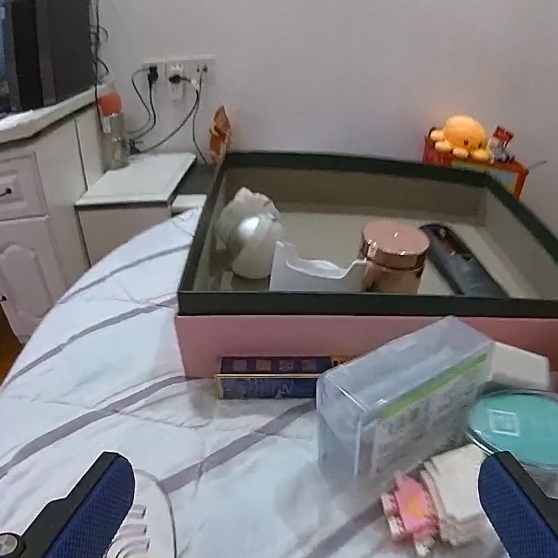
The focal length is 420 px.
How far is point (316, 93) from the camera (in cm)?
122.5
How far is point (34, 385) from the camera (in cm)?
21.6
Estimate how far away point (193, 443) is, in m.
0.201
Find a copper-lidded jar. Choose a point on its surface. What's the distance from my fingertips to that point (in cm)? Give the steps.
Where the fingertips would meet: pixel (302, 443), depth ≈ 13.1 cm
Copper-lidded jar: pixel (397, 248), depth ≈ 25.3 cm
Ahead = object depth − fingertip depth = 25.3 − 13.1 = 12.2 cm
Right of the fingertips ≈ 6.0 cm
Down from the fingertips ≈ -8.9 cm
Straight-line distance = √(ahead² + right² + down²) = √(12.2² + 6.0² + (-8.9)²) = 16.2 cm
